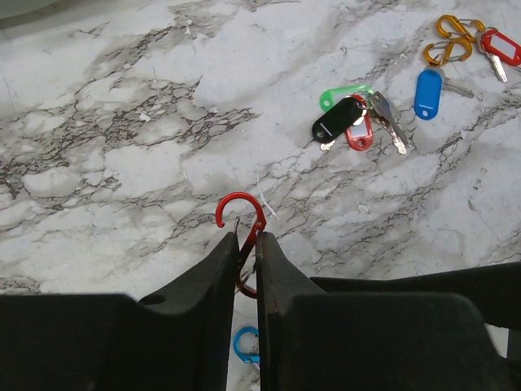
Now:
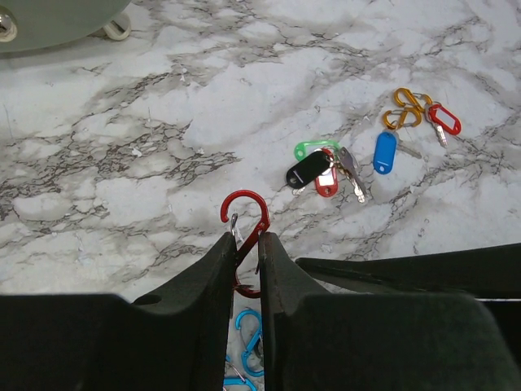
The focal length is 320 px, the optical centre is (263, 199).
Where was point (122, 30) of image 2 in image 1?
out of view
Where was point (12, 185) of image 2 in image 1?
[20, 162]
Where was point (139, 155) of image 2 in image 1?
[147, 119]
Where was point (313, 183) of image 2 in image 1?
[344, 136]
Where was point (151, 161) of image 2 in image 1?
[160, 125]
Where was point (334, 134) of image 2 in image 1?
[365, 78]
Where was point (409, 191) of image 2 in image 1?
[459, 137]
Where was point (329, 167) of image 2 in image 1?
[361, 115]
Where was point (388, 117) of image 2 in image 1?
[430, 52]
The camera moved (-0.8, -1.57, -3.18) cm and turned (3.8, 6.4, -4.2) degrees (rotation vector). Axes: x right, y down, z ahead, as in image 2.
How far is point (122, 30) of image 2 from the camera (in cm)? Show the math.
Same point in image 1: out of view, so can't triangulate
Estimated depth: about 28.7 cm
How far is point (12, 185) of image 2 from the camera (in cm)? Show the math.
Same point in image 1: (20, 162)
Lens distortion: small
Corrected for the turn = (20, 162) rotated by (-3.8, -6.4, 4.2) degrees = (-37, 160)
Disparity in x = -37 - 12 = -49 px
Pixels from centre = -37 - 263 = -300 px
Depth = (focal length * move right - pixels from centre * move ahead) / disparity = (320 * (-0.8) - (-300) * (-3.18)) / (-49) = (-256 - 954) / (-49) = -1210 / (-49) = 24.7 cm
